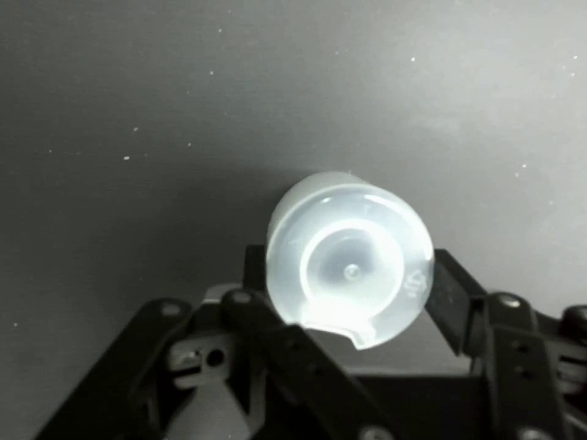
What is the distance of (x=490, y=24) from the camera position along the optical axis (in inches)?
7.69

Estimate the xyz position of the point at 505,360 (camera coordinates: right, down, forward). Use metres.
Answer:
(0.043, 0.029, 0.094)

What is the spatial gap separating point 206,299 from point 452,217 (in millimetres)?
118

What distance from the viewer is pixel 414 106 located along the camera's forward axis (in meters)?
0.20

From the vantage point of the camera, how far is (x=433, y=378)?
9.7 cm

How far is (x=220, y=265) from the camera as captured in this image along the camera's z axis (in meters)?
0.21

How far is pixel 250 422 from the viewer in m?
0.11

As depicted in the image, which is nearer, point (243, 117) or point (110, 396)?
point (110, 396)

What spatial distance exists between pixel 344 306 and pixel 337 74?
0.329ft

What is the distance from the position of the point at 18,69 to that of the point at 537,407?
0.702ft

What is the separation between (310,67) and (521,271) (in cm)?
13.5

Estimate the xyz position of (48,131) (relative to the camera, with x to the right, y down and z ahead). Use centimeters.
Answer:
(-10.7, -3.9, 19.0)

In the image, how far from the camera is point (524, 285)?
217mm

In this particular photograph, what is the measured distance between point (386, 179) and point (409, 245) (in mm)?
57

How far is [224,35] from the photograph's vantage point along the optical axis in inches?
7.43

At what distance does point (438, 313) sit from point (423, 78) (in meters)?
0.10

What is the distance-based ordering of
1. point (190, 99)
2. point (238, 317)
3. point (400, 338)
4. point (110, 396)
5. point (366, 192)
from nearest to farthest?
point (110, 396), point (238, 317), point (366, 192), point (190, 99), point (400, 338)

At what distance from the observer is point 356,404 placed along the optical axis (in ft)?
0.25

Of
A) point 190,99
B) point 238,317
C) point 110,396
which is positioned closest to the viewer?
point 110,396

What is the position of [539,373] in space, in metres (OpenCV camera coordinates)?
(0.048, 0.030, 0.091)

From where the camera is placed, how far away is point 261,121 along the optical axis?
19.6cm

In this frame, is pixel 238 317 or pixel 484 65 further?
pixel 484 65

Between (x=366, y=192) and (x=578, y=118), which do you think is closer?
(x=366, y=192)
